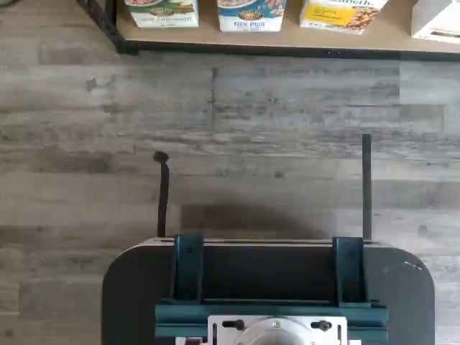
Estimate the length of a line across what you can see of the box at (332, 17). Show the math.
True size ≈ 14.0 cm
Edges: (300, 17), (374, 17)
Apparent size = 374 - 300 = 74 px
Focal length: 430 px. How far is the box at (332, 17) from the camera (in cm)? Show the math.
Distance from the camera = focal length * true size / apparent size = 430 * 14.0 / 74 = 81.4 cm
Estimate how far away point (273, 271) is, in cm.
65.5
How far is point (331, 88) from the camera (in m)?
0.985
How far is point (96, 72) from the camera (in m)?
0.998
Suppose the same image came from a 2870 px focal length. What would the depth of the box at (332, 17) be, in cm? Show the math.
Distance from the camera = focal length * true size / apparent size = 2870 * 14.0 / 74 = 543.0 cm
